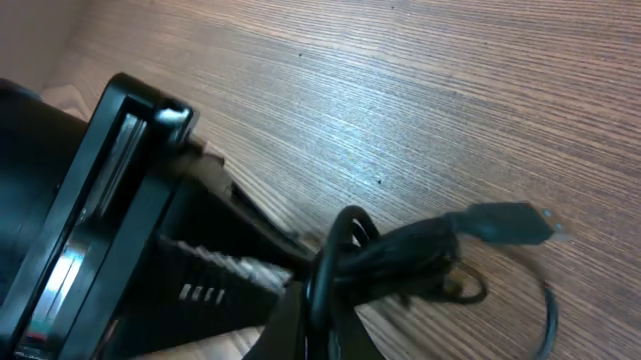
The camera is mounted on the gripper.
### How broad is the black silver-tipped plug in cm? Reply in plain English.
To grasp the black silver-tipped plug, the gripper must open about 2 centimetres.

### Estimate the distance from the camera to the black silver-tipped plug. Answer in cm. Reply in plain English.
Along the camera's viewing axis, the black silver-tipped plug is 18 centimetres out.

